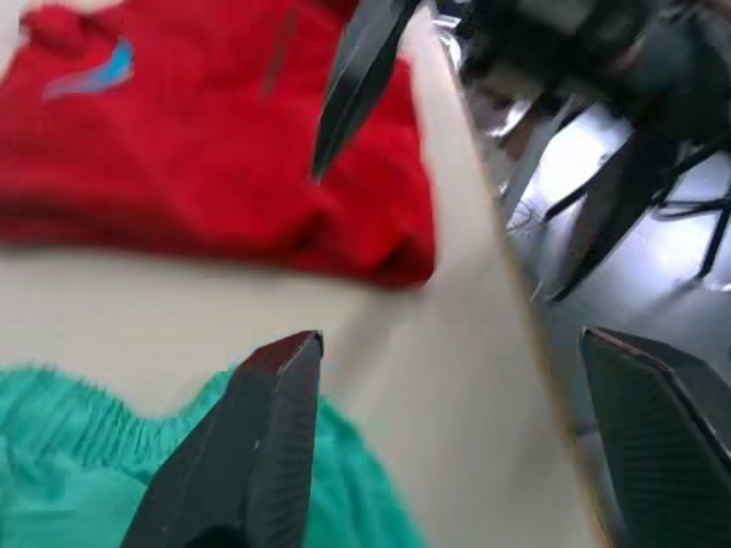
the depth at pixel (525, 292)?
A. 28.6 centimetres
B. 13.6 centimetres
A.
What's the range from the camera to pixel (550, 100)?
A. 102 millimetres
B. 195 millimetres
B.
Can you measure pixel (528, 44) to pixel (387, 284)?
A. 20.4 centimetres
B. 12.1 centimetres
B.
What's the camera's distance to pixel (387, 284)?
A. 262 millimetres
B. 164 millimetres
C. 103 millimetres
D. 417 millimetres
A.
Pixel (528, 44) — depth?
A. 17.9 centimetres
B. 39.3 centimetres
A.
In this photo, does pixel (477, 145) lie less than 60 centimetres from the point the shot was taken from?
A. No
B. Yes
B.
